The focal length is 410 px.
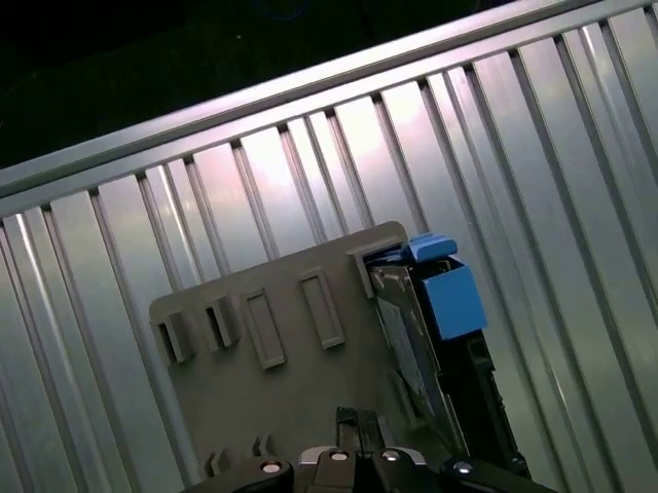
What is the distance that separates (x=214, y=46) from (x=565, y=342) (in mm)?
1168

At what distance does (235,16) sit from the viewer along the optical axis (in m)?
1.15

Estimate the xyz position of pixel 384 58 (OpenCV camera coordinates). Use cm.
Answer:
(4.4, -15.6, 32.5)

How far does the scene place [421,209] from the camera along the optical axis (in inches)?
12.84

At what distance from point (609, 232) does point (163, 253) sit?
0.36m

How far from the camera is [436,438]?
1.022 ft

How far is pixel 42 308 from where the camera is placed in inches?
12.41

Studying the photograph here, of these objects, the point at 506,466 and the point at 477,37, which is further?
the point at 477,37

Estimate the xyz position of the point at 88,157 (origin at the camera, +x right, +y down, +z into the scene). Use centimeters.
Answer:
(-19.1, -7.5, 32.0)

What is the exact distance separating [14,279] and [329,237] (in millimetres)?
251

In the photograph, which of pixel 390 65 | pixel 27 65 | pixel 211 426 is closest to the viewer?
pixel 211 426

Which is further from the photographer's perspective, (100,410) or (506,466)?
(100,410)

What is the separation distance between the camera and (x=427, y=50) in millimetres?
329

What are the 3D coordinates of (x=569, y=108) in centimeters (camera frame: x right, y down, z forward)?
(19.6, -11.8, 33.0)

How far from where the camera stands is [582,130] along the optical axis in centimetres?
33.0

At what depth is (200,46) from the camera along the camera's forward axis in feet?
3.75

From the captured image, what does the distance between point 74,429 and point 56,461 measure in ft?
0.09

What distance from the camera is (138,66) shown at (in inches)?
44.79

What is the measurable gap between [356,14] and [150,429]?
118.6 cm

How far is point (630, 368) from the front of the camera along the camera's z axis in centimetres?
32.5

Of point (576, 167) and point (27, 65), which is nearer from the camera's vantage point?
point (576, 167)

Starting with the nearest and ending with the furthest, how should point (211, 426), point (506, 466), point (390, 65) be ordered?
point (506, 466), point (211, 426), point (390, 65)

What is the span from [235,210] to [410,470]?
255 mm
